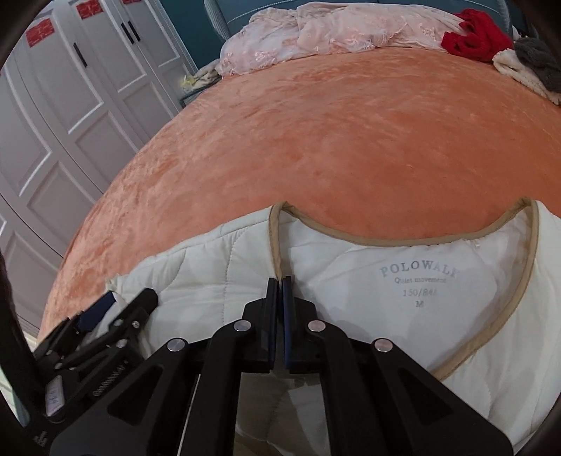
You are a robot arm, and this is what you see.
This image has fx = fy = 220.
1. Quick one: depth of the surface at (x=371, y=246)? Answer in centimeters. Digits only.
11.2
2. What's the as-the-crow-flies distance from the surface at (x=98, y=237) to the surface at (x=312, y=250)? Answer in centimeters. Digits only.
35.6
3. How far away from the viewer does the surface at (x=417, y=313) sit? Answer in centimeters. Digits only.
7.7
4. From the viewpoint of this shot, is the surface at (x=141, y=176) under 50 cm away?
Yes.
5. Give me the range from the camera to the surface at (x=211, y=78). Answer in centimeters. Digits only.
105.4
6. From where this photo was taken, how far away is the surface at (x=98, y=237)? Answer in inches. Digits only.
10.5
